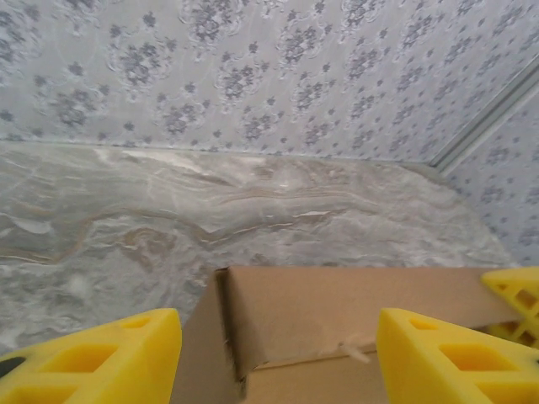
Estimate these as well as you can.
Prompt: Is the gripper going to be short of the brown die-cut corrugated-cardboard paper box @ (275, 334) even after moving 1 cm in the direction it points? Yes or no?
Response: Yes

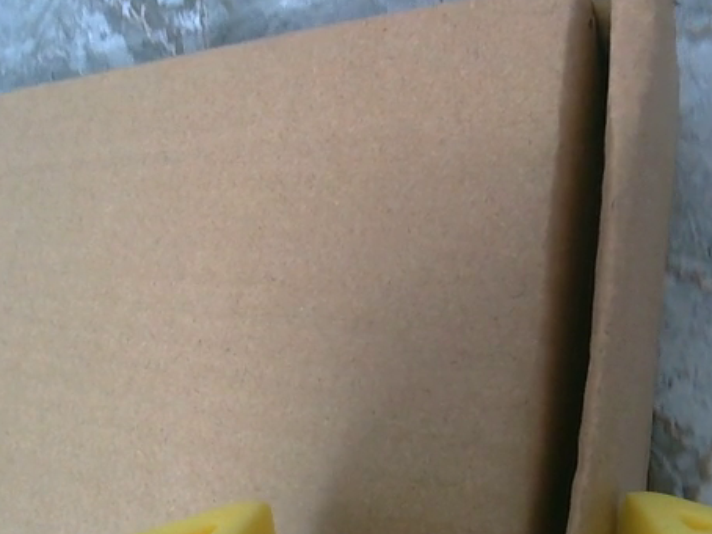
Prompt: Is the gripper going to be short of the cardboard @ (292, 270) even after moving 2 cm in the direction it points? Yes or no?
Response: Yes

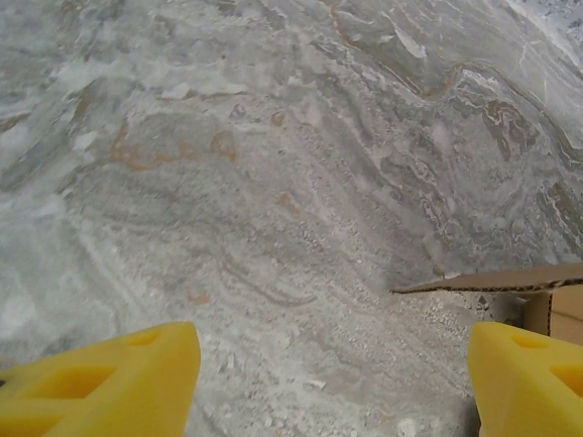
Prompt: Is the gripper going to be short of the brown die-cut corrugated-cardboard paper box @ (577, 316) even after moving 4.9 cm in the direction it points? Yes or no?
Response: Yes

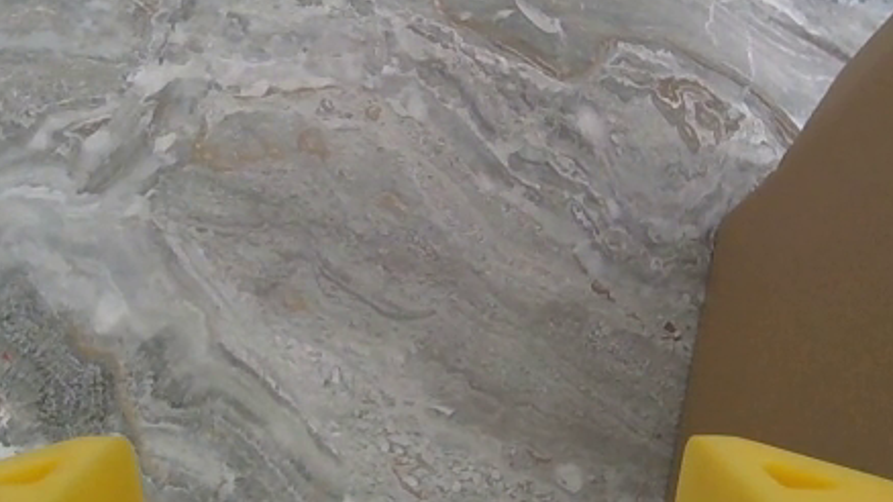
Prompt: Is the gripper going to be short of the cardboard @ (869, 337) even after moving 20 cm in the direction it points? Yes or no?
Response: No

